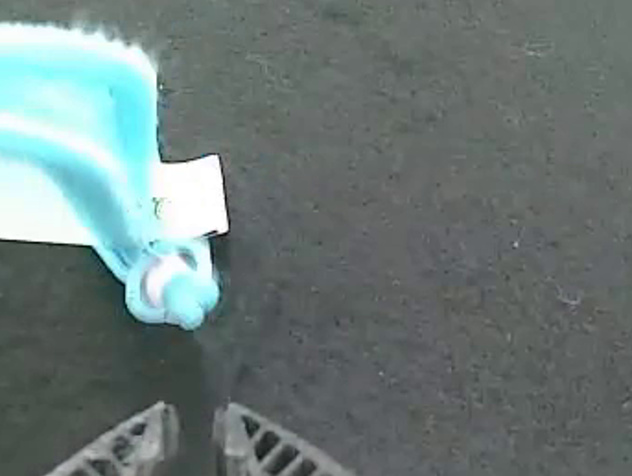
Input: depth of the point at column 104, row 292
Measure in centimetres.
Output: approximately 23.0 cm
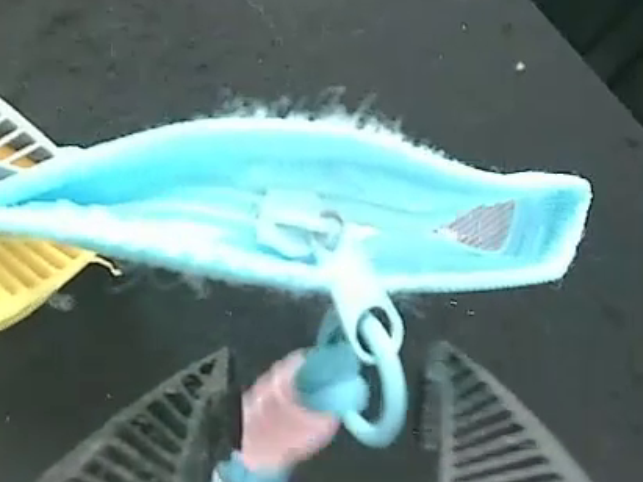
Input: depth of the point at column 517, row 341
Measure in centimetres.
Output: approximately 33.5 cm
